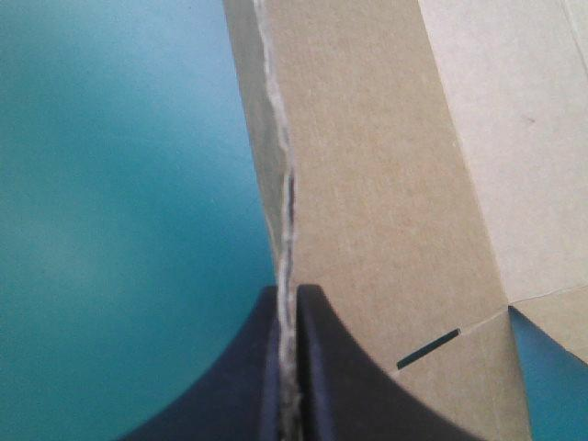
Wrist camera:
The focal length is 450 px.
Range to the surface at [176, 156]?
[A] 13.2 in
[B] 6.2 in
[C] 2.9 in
A
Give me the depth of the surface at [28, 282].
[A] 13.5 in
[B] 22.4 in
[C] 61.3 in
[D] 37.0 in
A
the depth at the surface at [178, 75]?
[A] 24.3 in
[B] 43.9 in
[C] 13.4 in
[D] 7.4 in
C
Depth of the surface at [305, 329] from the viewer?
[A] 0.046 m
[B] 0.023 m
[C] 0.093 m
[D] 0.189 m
C
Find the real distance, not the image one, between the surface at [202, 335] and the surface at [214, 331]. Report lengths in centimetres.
0.9 cm
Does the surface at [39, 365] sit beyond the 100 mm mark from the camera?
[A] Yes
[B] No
A
